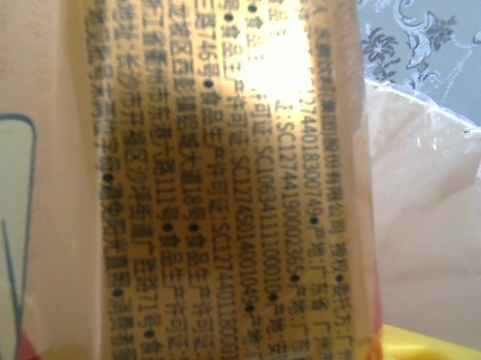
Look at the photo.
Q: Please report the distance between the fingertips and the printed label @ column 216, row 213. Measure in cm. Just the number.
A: 5.0
